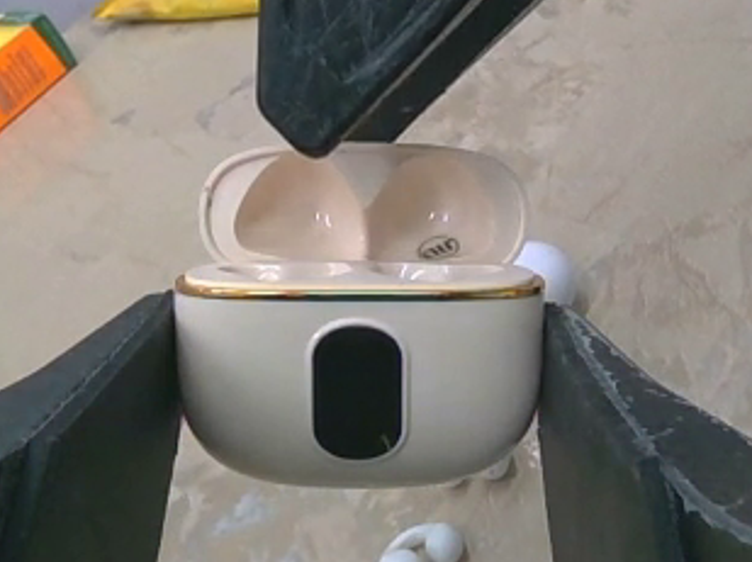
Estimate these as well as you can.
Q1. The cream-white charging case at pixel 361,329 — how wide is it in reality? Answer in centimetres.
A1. 5.1

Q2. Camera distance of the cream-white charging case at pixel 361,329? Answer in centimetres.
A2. 12.7

